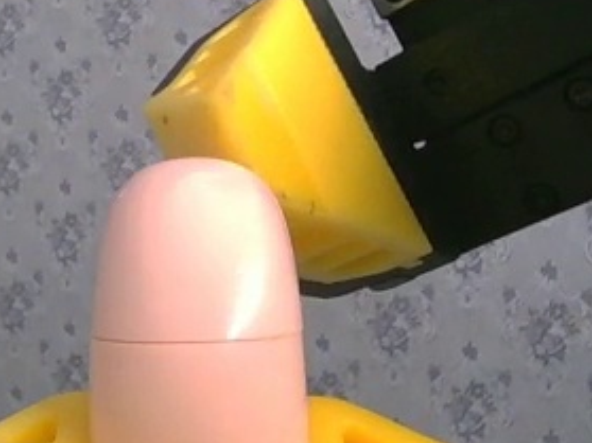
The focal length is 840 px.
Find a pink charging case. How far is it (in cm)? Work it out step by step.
Location: (198, 435)
Opposite edges: (90, 398), (306, 398)
Apparent size = 306 - 90 = 216 px
True size ~ 1.9 cm
Depth = focal length * true size / apparent size = 840 * 1.9 / 216 = 7.4 cm
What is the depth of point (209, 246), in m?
0.08
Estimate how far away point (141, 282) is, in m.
0.07
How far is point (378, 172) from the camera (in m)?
0.15
